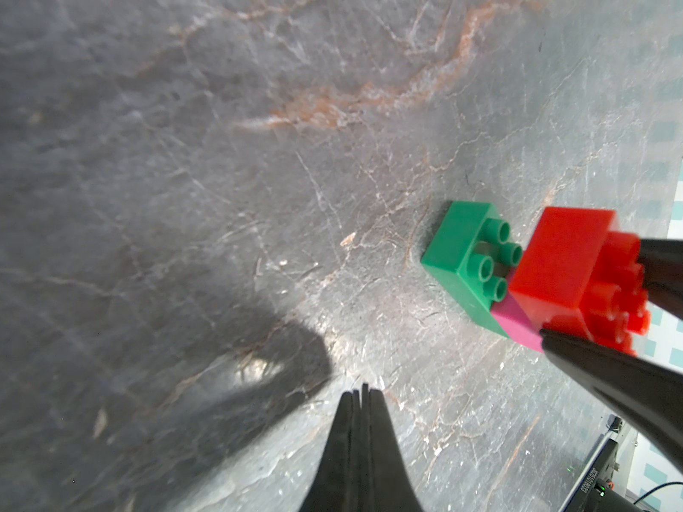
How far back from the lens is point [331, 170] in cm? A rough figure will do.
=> roughly 9 centimetres
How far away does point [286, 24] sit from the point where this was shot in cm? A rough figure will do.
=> roughly 8 centimetres
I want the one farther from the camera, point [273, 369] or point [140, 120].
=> point [273, 369]
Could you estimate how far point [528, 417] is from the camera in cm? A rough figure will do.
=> roughly 22 centimetres
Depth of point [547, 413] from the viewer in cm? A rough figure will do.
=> roughly 24 centimetres
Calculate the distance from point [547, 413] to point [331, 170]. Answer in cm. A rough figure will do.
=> roughly 28 centimetres
